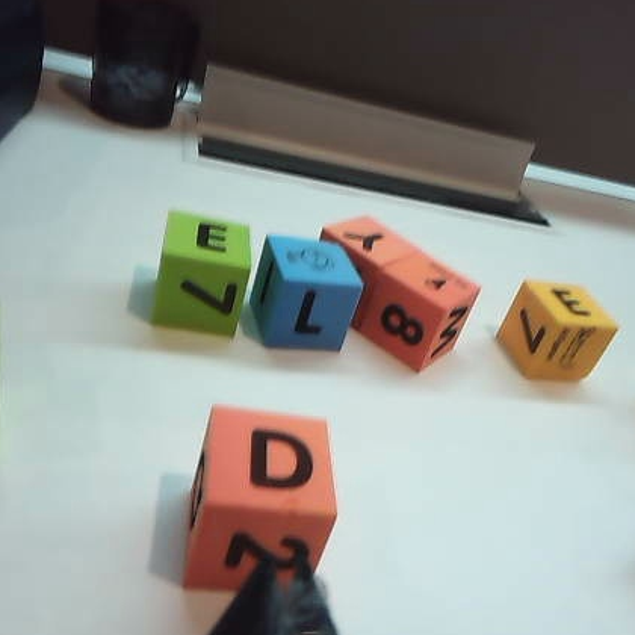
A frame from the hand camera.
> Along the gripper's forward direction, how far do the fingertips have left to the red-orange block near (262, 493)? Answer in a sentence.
To be level with the red-orange block near (262, 493), the gripper must still advance 12.5cm.
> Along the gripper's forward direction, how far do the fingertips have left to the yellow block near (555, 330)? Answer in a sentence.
To be level with the yellow block near (555, 330), the gripper must still advance 32.3cm.
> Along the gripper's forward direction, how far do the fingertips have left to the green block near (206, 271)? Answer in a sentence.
To be level with the green block near (206, 271), the gripper must still advance 28.0cm.
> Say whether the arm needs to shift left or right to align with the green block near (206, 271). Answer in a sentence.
Compared with the jaws, the green block near (206, 271) is off to the left.
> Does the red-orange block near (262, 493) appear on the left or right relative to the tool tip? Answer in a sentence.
The side of the gripper that the red-orange block near (262, 493) is on is the left.
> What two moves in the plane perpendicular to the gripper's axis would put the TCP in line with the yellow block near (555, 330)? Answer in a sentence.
To center the yellow block near (555, 330) on the tool axis, the gripper moves 14.0cm right and 15.0cm down.
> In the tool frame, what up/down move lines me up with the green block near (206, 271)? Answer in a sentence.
The TCP, moving up or down in the gripper frame to center on the green block near (206, 271), needs to go 8.8cm down.
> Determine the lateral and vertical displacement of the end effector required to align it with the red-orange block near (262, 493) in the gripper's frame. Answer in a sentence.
The in-plane displacement from the gripper axis to the red-orange block near (262, 493) amounts to 2.5cm left and 10.4cm down.
